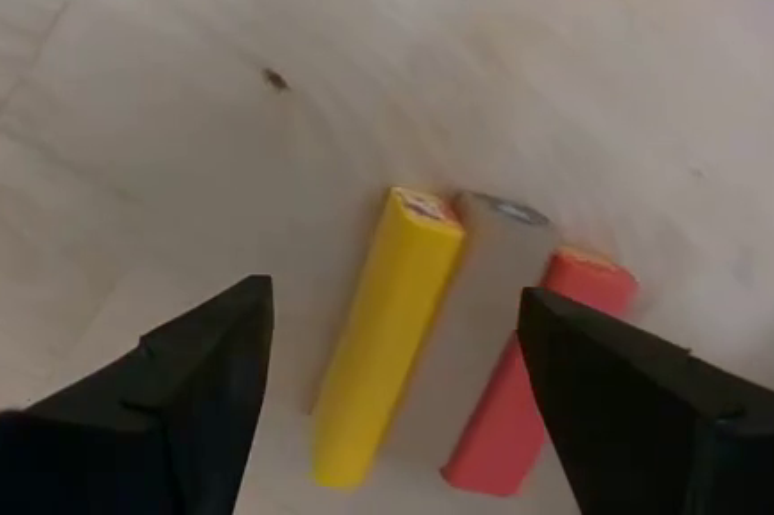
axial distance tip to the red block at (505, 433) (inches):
1.0
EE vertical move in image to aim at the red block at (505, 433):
down
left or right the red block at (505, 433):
right
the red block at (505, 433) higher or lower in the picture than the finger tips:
lower
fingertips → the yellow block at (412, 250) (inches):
0.8
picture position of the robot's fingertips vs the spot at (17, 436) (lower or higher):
higher
